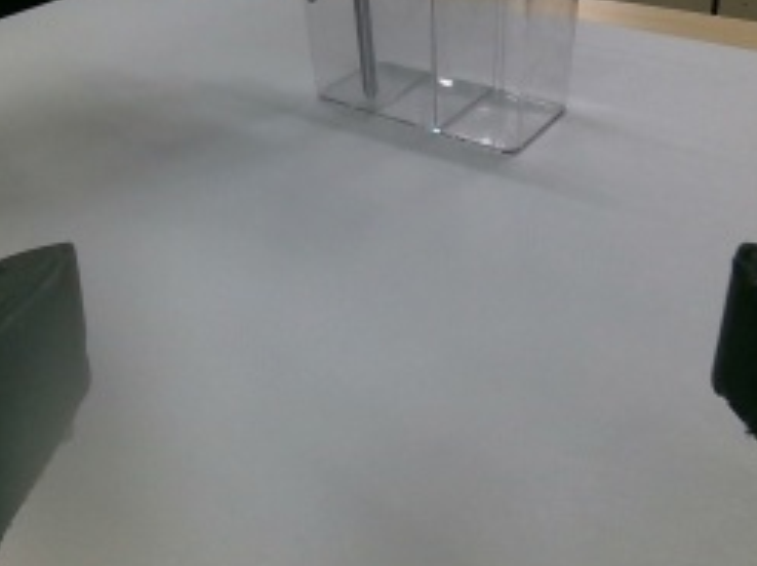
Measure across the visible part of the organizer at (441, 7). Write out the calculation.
Actual size ≈ 13.1 cm
Edge pixels: (306, 7), (573, 25)
Apparent size = √((573 − 306)² + (25 − 7)²) = 268 px
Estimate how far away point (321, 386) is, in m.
0.212
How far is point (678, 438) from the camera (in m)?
0.183
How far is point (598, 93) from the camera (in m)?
0.348
